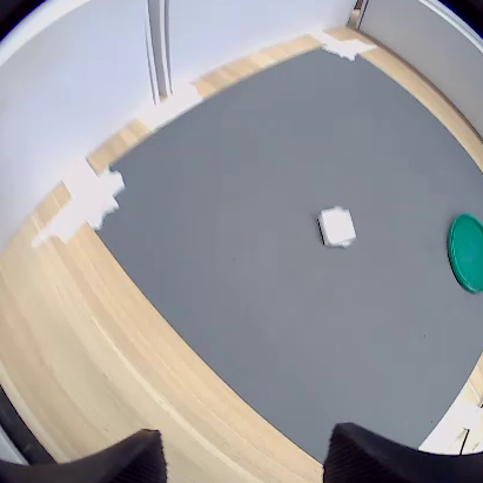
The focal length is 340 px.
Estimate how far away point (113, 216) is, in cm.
24.9
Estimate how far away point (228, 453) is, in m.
0.205
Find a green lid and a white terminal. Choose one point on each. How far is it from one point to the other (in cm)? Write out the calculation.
Green lid: at (470, 252), depth ~ 25.7 cm
White terminal: at (339, 227), depth ~ 24.6 cm
Difference in the image plane ~ 16.4 cm
Depth difference = 25.7 - 24.6 = 1.1 cm
Total distance = sqrt(difference in the image plane**2 + depth difference**2) = sqrt(16.4**2 + 1.1**2) = 16.4 cm
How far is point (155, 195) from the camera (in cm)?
25.5
